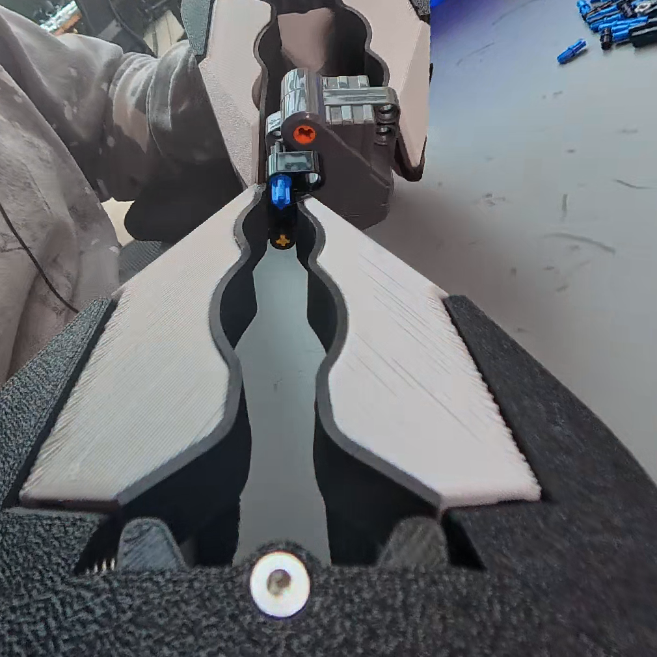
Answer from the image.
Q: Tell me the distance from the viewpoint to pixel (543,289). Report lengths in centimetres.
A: ~20.8 centimetres
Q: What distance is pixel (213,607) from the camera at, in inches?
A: ~2.1 inches
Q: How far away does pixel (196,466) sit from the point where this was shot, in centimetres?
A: ~7.0 centimetres
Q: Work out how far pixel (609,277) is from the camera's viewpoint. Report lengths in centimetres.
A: ~19.8 centimetres
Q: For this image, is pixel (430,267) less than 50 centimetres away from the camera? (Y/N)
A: Y
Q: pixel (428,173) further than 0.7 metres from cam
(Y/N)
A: N
